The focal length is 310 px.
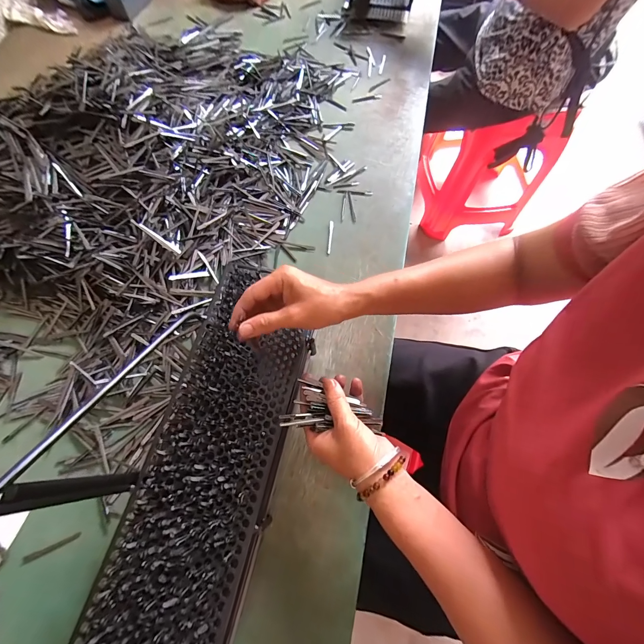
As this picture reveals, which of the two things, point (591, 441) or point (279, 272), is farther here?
point (279, 272)

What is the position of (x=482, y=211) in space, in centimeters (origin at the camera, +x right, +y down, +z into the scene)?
(60.5, -42.0, 115.4)

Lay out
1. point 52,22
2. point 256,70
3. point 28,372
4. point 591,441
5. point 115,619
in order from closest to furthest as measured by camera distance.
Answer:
point 591,441 < point 115,619 < point 28,372 < point 256,70 < point 52,22

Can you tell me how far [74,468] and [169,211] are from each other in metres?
0.40

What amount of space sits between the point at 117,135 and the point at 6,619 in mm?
673

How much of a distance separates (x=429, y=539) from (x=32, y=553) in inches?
18.46

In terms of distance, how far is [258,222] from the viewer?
54.0 centimetres

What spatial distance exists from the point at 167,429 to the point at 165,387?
4.18 inches

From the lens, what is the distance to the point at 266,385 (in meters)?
0.38

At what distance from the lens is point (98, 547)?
0.38m

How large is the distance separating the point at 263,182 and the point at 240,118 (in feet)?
0.56

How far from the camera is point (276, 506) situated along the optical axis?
38.1 cm

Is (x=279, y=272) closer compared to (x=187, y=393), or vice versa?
(x=279, y=272)

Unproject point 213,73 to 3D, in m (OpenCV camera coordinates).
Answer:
(-0.260, -0.593, 0.728)

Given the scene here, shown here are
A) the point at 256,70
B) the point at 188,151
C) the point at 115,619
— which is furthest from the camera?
the point at 256,70

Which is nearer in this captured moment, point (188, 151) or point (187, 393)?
point (187, 393)

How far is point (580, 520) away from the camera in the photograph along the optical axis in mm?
202

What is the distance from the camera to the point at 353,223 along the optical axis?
1.838ft

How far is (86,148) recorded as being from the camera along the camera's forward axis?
0.50 meters

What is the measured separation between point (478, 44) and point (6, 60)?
122.7 centimetres

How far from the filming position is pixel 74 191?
0.49m

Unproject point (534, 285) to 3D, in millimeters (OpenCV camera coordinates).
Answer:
(243, -42, 350)

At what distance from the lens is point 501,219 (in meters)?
1.22
